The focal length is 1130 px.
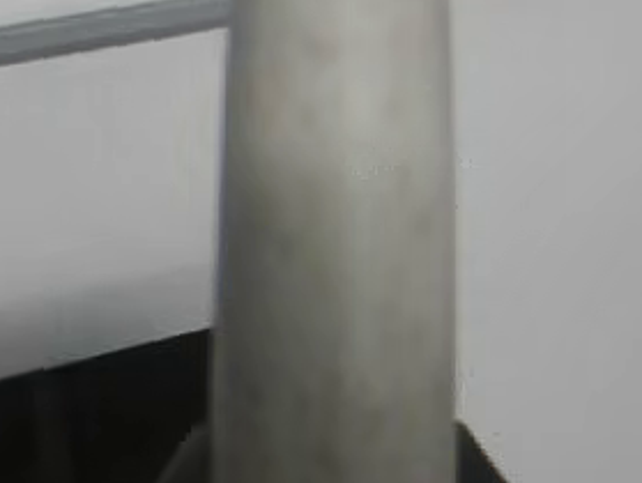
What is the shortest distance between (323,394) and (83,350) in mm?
256

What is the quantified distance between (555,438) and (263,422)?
0.971ft

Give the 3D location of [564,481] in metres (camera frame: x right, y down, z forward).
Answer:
(0.081, 0.080, 0.371)

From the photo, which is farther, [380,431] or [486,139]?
[486,139]

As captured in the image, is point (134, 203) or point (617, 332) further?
point (617, 332)

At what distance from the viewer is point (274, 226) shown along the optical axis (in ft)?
0.286

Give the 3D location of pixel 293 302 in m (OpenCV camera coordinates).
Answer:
(-0.002, 0.005, 0.086)

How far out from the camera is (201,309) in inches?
13.25

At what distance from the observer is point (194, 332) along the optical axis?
0.334 meters

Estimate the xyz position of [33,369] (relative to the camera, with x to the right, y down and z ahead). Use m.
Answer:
(-0.083, 0.037, 0.329)

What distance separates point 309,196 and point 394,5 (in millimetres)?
16

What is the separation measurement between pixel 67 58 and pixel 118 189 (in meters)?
0.039

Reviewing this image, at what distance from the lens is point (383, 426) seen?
3.40 inches

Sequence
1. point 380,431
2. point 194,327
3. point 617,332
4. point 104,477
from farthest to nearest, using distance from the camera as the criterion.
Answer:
point 617,332
point 194,327
point 104,477
point 380,431

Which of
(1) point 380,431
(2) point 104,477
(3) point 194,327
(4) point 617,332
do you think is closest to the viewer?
(1) point 380,431

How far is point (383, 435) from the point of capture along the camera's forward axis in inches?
3.40

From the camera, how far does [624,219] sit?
1.183 ft

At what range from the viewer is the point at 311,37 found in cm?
8.7

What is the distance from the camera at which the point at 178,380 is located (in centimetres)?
33.4

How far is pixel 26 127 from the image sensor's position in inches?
12.56

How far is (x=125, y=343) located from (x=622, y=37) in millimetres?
178
